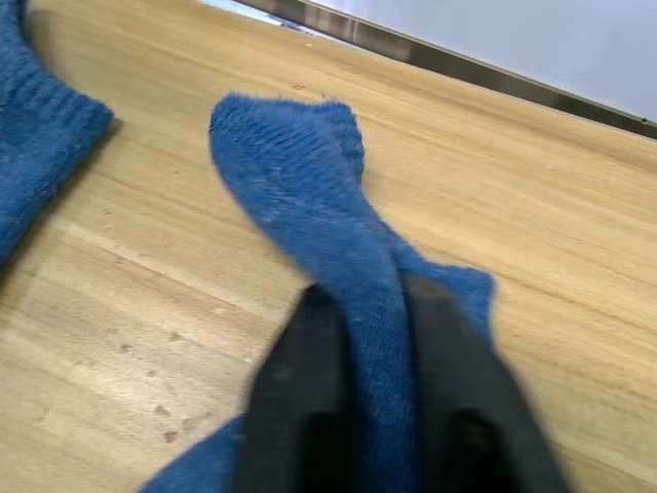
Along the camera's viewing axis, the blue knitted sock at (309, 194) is 94 mm out.
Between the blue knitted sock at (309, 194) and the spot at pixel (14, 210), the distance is 94 mm.
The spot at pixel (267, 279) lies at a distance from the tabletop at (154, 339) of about 35 mm.
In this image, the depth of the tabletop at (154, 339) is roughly 110 mm.
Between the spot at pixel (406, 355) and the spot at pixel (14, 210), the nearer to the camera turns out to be the spot at pixel (406, 355).
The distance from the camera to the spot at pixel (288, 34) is 167 mm.
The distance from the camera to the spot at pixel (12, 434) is 98 mm.
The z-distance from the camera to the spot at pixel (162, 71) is 157 mm.
